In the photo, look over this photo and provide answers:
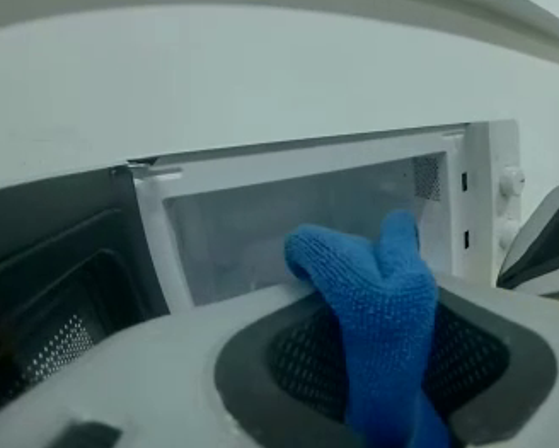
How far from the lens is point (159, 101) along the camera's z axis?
53.2 centimetres

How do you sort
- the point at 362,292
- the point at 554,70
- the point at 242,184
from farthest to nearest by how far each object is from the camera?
the point at 554,70 → the point at 242,184 → the point at 362,292

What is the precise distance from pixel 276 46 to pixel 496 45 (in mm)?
842

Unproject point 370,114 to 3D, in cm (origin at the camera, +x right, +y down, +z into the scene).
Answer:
(22.0, -27.3, 58.3)

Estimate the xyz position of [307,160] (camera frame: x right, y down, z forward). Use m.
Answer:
(0.021, -0.050, 0.205)

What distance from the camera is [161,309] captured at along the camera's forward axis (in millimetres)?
195

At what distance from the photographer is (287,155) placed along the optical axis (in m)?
0.20

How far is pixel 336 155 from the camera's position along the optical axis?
8.21 inches

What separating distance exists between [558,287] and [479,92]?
0.86m

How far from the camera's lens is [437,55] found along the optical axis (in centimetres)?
55.3

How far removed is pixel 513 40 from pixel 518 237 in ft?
3.74

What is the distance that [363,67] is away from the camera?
54.7cm

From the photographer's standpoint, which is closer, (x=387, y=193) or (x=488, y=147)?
(x=488, y=147)

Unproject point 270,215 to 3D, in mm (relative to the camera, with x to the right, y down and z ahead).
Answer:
(-18, -15, 505)

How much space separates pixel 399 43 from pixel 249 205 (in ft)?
1.92

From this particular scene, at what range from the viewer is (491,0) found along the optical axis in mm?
453

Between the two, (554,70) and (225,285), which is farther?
(554,70)

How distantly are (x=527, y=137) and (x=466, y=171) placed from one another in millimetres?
908

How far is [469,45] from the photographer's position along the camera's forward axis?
55.0cm

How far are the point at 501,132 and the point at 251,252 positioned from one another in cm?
45.2

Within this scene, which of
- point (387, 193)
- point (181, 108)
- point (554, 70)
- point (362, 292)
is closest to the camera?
point (362, 292)

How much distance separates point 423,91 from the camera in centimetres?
57.9

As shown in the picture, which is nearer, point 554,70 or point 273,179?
point 273,179
